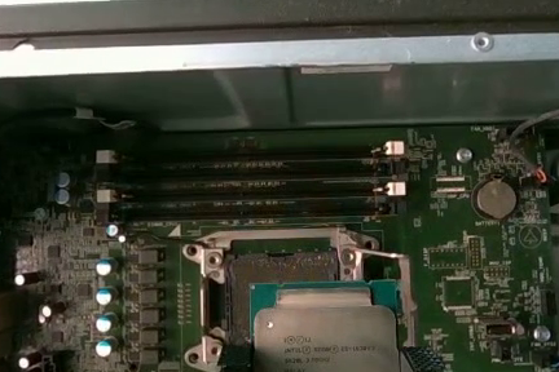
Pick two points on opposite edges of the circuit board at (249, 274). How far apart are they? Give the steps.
Actual size ≈ 27.0 cm
Edges: (43, 274), (550, 274)
Size in the image = 550 - 43 = 507 px
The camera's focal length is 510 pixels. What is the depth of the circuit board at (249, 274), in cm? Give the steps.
Distance = focal length × actual size / size in the image = 510 × 27.0 / 507 = 27.2 cm
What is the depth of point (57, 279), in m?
0.272
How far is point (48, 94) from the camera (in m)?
0.200
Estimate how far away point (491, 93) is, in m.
0.202
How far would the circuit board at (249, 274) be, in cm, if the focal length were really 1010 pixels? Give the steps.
Distance = focal length × actual size / size in the image = 1010 × 27.0 / 507 = 53.8 cm
